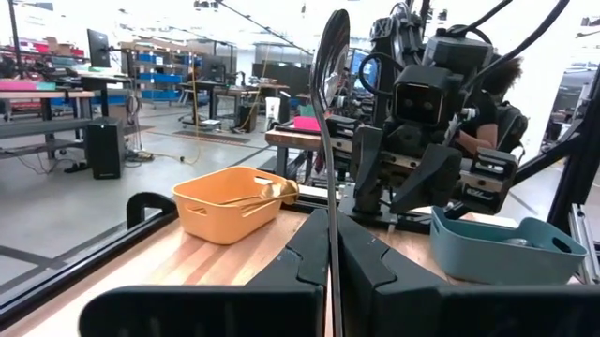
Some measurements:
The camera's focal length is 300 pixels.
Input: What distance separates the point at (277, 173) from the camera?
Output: 1.83 m
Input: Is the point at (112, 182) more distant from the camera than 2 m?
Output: yep
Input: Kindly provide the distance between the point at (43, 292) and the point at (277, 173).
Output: 1.49 m
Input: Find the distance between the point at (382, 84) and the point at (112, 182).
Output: 3.25 m
